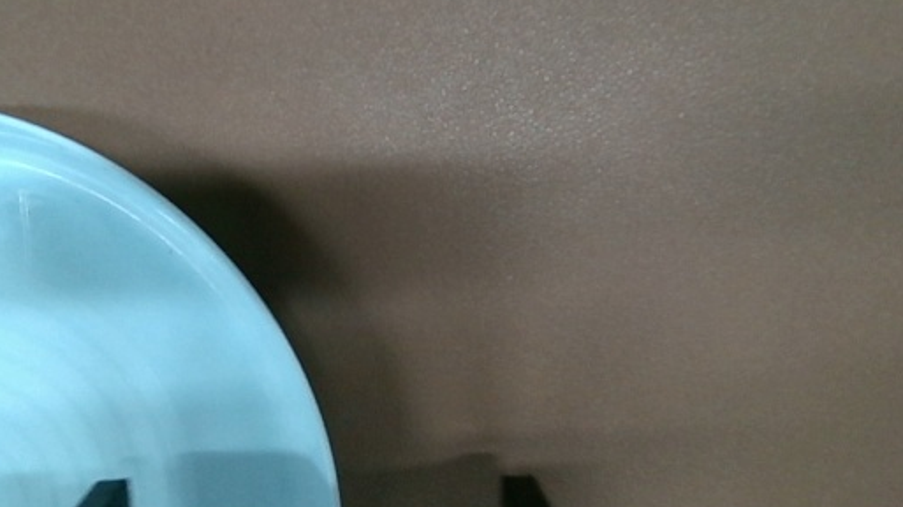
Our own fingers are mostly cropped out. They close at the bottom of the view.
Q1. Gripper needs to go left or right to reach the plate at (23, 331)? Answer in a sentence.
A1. With respect to the fingers, the plate at (23, 331) is located on the left.

